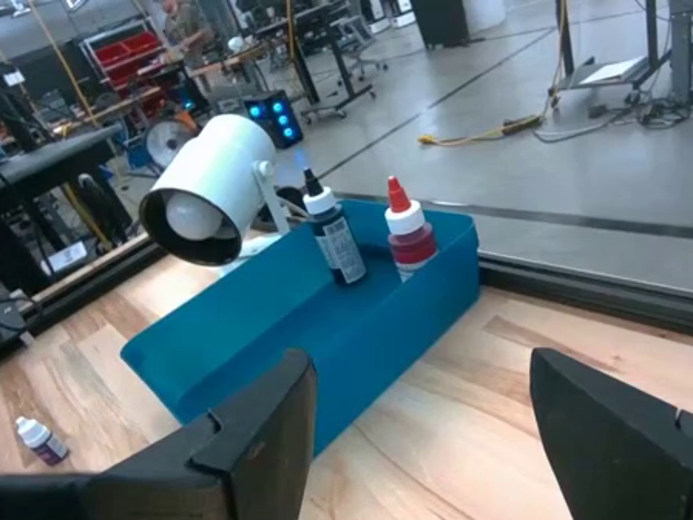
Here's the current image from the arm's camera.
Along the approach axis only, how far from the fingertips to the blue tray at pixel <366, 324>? 20.0 cm in the pointing direction.
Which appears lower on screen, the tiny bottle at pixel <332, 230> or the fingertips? The fingertips are lower in the image.
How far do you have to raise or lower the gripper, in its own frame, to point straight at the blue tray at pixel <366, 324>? Shift 8.6 cm down.
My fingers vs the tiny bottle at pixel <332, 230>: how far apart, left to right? About 5.3 cm left, I think.
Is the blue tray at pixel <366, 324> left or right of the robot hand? Left for the blue tray at pixel <366, 324>.
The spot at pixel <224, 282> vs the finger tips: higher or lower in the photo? The spot at pixel <224, 282> is higher in the photo.
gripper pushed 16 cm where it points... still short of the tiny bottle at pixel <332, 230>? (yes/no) yes
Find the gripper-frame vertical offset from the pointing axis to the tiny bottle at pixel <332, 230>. Go 6.5 cm down.
